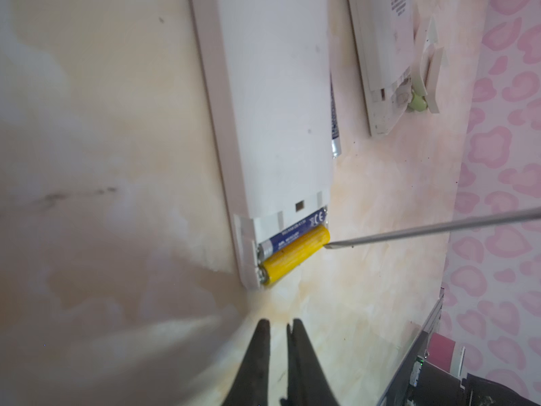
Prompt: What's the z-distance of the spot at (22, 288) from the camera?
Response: About 53 mm.

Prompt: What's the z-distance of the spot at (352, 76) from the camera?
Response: About 136 mm.

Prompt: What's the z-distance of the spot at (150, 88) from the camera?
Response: About 65 mm.

